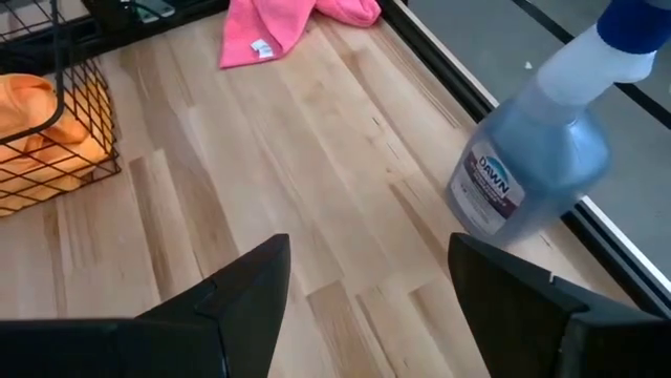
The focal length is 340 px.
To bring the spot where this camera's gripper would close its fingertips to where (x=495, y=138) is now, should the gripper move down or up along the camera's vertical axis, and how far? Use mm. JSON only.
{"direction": "up", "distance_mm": 59}

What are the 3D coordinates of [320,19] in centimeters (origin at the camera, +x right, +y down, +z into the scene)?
(-3.2, -26.5, 52.9)

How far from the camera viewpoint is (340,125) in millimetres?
432

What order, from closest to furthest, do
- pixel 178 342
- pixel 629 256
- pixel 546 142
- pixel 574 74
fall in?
pixel 178 342 → pixel 574 74 → pixel 546 142 → pixel 629 256

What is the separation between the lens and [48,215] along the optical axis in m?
0.389

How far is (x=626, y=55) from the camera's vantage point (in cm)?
17.9

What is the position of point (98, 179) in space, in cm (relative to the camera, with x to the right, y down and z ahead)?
(-29.4, -1.3, 40.8)

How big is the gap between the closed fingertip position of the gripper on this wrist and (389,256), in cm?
25.0

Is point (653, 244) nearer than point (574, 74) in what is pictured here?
No

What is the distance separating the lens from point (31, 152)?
0.326m

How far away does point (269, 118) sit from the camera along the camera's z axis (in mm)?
442

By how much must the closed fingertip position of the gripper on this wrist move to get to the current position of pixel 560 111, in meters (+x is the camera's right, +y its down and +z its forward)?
(0.137, -0.071, 0.118)

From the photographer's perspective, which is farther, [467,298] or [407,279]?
[407,279]

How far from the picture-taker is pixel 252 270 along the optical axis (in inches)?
3.07

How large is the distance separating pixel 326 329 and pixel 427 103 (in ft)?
0.981

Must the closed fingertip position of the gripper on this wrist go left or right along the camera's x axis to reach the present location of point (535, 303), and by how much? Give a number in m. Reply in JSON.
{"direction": "right", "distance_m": 0.028}

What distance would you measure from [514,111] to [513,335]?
0.742ft

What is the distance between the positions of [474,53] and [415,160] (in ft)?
5.358

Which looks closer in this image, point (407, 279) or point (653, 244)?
point (407, 279)

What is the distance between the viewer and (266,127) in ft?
1.428

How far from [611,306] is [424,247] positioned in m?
0.294

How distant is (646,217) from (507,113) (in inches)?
56.43

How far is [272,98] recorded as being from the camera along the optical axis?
0.458 meters

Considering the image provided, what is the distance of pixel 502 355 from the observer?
0.078 metres

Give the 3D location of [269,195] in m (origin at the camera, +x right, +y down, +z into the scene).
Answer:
(-0.081, 0.007, 0.390)

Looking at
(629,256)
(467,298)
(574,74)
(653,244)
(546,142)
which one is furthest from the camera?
(653,244)

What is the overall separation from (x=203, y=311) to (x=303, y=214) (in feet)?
1.039
